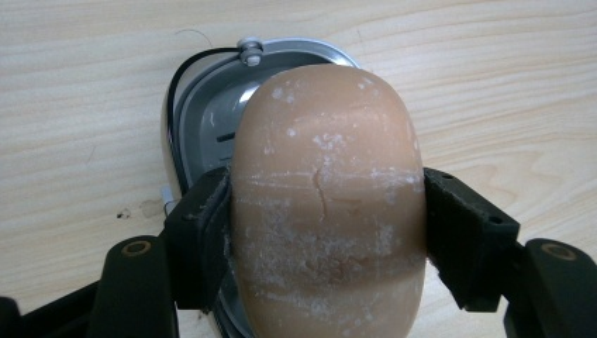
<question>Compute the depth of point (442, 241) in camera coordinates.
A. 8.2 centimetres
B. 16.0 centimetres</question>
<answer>A.</answer>
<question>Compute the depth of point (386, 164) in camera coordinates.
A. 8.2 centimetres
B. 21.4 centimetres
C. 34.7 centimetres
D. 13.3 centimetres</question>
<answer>A.</answer>
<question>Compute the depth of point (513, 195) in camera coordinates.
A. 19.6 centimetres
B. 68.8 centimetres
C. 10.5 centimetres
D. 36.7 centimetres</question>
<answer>A.</answer>
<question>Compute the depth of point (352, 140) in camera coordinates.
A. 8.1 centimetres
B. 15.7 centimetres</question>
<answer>A.</answer>
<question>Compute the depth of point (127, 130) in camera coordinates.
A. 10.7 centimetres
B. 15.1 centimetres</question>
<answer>B.</answer>
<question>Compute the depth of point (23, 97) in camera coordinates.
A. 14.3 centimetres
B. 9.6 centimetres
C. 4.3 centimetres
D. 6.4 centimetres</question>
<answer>A.</answer>
